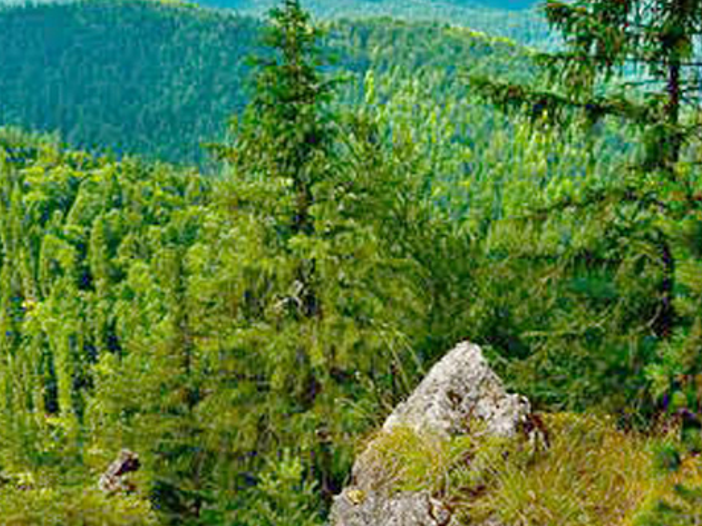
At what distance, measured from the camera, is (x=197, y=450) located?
52.6ft

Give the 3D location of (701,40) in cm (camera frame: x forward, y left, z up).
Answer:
(1036, -449, 292)

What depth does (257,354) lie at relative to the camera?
47.4 ft

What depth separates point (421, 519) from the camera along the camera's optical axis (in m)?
7.51

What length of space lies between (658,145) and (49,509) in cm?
1060

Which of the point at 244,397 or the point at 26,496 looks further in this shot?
the point at 244,397

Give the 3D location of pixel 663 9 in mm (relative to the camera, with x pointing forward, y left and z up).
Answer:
(10172, -3965, 3282)

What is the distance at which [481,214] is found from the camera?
98.3ft

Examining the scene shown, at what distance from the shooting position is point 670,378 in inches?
256

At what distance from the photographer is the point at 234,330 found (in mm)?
14636

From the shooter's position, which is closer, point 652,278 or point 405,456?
point 405,456

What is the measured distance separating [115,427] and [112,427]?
0.24 meters

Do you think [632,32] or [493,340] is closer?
[632,32]

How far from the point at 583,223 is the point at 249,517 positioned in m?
7.41

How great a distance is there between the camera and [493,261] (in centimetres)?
1429

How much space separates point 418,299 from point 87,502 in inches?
274

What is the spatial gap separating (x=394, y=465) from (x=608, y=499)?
2.05 m

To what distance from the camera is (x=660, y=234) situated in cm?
1011

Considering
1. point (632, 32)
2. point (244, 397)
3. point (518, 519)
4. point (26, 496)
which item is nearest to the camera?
point (518, 519)

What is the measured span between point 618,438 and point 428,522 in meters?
2.04

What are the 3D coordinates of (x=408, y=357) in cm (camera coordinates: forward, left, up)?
(1432, -100, -172)

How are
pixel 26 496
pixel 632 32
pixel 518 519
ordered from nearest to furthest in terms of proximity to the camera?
pixel 518 519 → pixel 632 32 → pixel 26 496

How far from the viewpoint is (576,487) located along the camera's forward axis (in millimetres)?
7201
